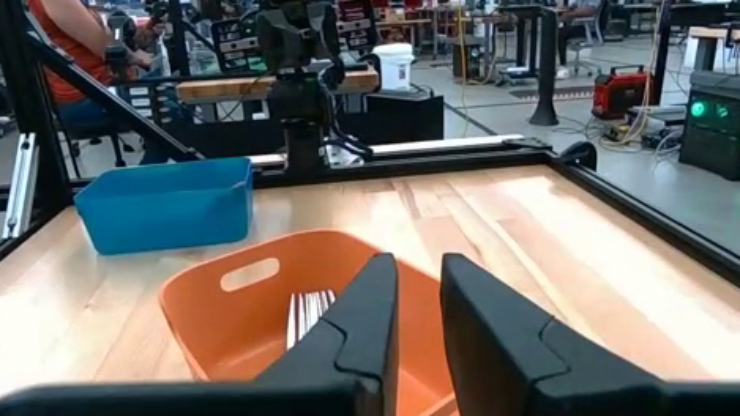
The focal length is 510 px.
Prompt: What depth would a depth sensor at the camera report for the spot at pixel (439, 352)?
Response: 0.34 m

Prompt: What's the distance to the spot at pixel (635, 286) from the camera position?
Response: 0.45 m

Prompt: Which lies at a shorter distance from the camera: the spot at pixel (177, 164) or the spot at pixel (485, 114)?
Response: The spot at pixel (177, 164)

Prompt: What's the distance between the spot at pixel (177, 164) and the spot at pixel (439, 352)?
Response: 0.46 m

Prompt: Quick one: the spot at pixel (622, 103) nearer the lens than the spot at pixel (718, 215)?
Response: No

